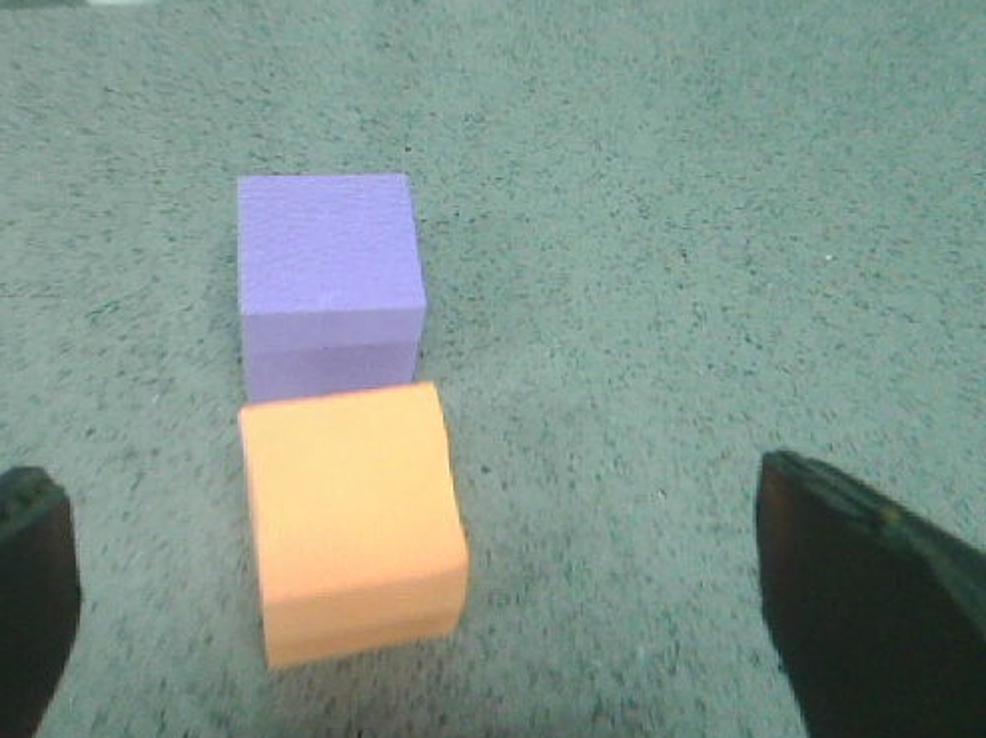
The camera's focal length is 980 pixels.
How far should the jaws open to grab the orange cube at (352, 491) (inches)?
2.2

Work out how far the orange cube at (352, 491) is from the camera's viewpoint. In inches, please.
10.7

